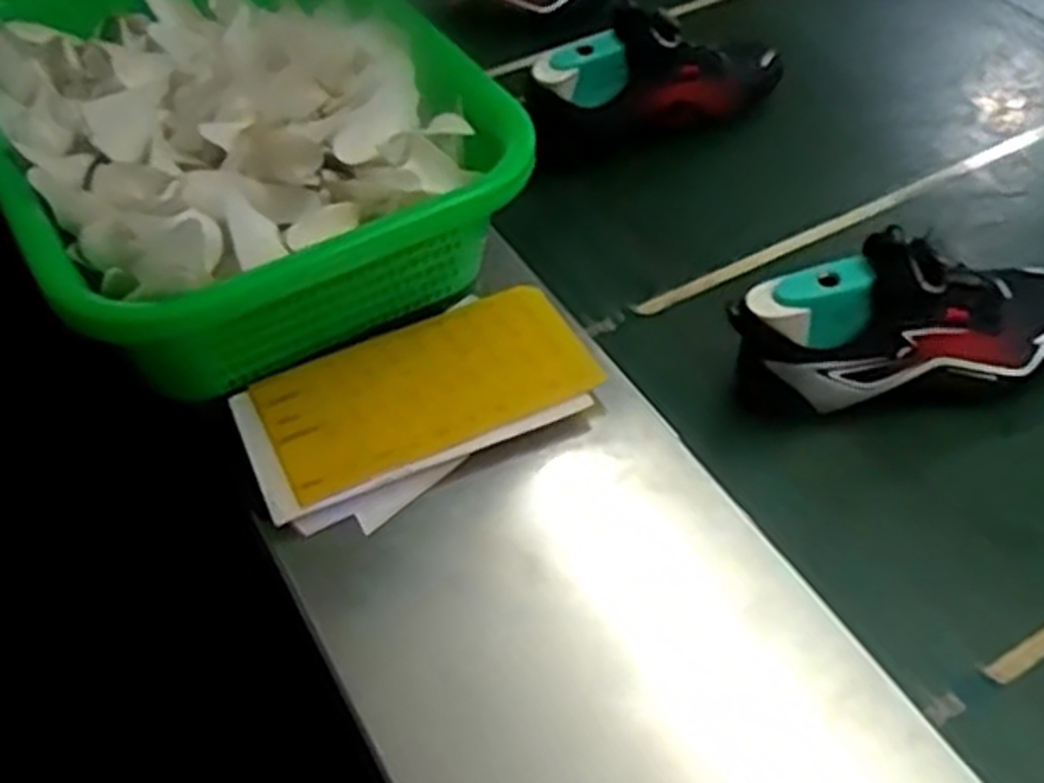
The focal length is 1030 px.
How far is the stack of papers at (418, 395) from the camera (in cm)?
61.5
